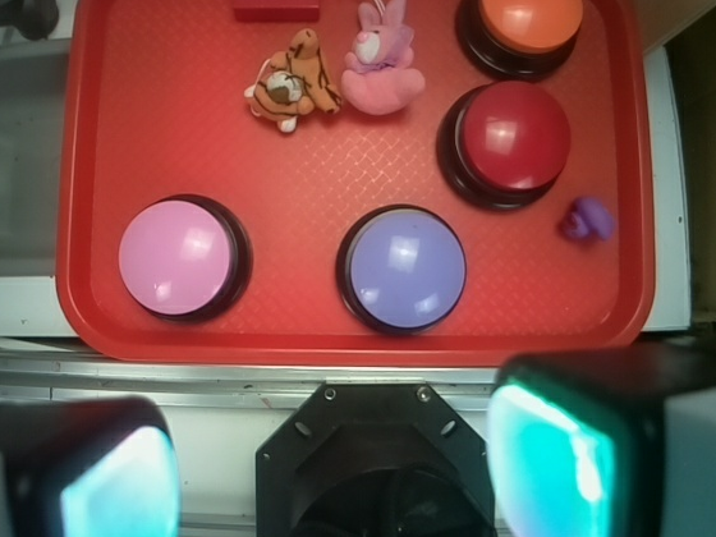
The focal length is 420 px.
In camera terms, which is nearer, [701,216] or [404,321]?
[404,321]

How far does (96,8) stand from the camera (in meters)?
0.276

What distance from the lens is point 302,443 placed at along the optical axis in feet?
0.845

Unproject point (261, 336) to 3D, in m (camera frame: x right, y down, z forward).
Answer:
(-0.064, 0.046, 0.280)

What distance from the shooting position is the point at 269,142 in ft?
0.939

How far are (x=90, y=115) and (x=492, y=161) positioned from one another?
0.272 meters

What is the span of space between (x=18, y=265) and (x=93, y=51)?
0.161 metres

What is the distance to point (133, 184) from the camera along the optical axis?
280 millimetres

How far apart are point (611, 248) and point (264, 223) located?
0.243 metres

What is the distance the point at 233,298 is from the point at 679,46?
383mm

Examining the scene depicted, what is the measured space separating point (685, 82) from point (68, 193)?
0.454 metres

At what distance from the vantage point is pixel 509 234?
0.962ft

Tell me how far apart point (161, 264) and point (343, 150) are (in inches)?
5.51

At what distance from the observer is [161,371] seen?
0.275 meters

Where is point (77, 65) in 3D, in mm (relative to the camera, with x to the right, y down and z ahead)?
(-195, -141, 271)

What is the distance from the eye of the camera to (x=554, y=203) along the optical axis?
0.971 ft

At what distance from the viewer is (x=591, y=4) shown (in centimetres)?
30.6

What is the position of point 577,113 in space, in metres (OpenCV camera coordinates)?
(0.157, -0.111, 0.300)

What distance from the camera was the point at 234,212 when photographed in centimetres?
28.3
